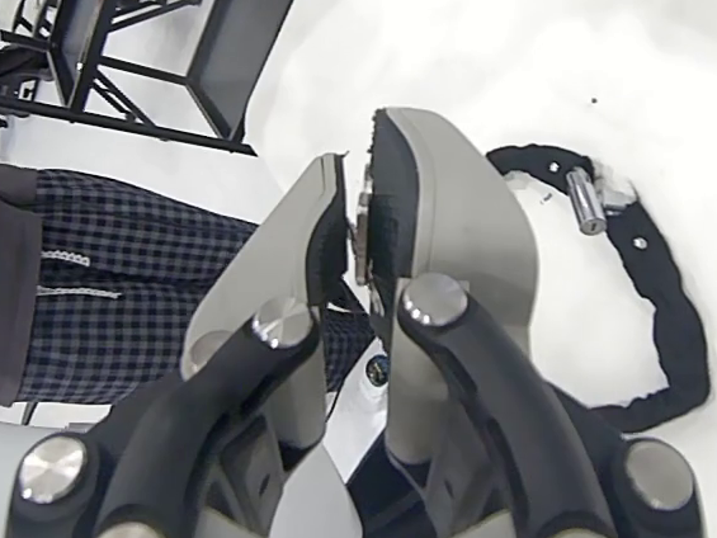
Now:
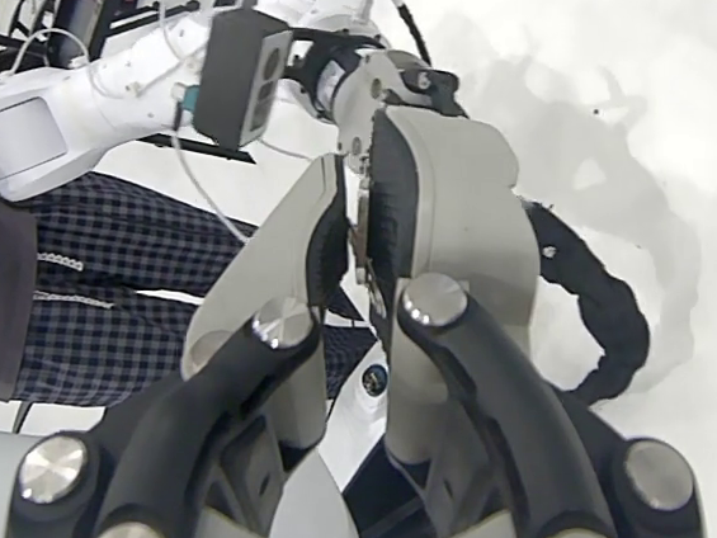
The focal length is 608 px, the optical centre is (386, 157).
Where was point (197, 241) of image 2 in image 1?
[200, 237]
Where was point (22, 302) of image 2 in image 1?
[26, 299]
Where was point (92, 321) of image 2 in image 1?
[98, 312]
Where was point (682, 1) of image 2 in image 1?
out of view
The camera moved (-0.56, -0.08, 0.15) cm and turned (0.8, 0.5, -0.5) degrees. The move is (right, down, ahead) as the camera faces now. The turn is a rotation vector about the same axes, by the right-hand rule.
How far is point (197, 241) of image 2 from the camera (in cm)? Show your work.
Match in image 1: (200, 237)
Lens distortion: small
Without the rotation = (200, 237) rotated by (-0.8, -0.5, 0.5) degrees = (193, 244)
Parallax in x = 193 - 197 = -4 px, too small to triangulate
Estimated depth ~ 93.0 cm
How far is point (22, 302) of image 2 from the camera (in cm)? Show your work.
Match in image 1: (26, 299)
Lens distortion: small
Without the rotation = (26, 299) rotated by (-0.8, -0.5, 0.5) degrees = (16, 306)
Parallax in x = 16 - 22 = -6 px, too small to triangulate
Estimated depth ~ 77.5 cm
